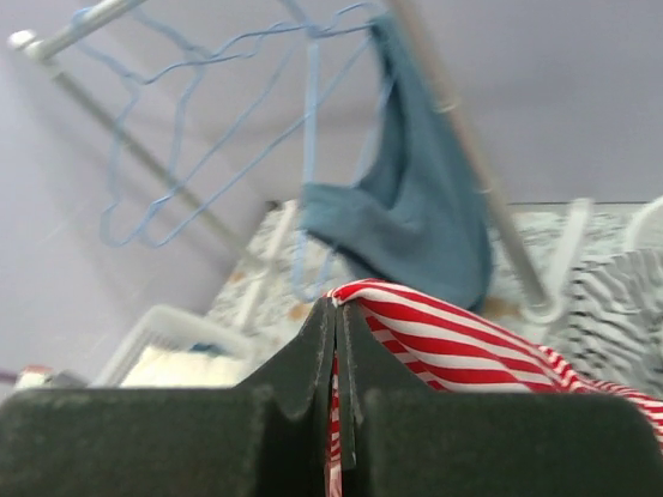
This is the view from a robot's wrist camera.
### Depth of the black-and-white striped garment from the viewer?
487 millimetres from the camera.

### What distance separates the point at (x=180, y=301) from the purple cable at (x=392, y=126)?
I don't see any purple cable in this image.

